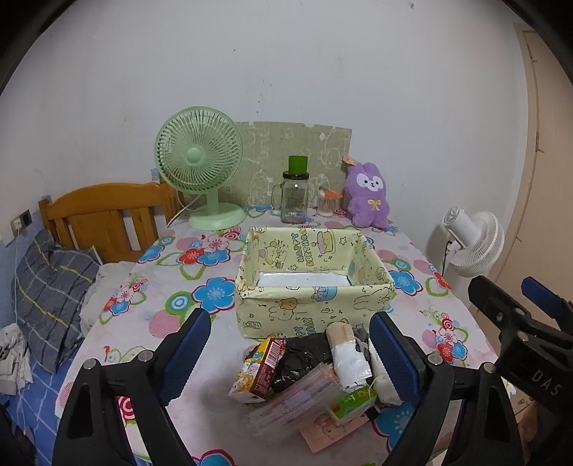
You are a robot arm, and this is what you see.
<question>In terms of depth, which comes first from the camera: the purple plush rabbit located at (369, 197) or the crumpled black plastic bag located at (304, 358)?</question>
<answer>crumpled black plastic bag</answer>
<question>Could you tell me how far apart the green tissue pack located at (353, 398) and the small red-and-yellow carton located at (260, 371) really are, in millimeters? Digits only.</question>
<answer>102</answer>
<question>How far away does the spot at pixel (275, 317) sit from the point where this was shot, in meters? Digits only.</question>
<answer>0.258</answer>
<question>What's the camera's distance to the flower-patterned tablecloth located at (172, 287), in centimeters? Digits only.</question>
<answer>36.7</answer>
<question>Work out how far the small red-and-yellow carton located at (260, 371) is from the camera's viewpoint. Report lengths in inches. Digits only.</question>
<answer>7.8</answer>
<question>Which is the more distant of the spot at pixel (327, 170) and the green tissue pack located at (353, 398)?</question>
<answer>spot at pixel (327, 170)</answer>
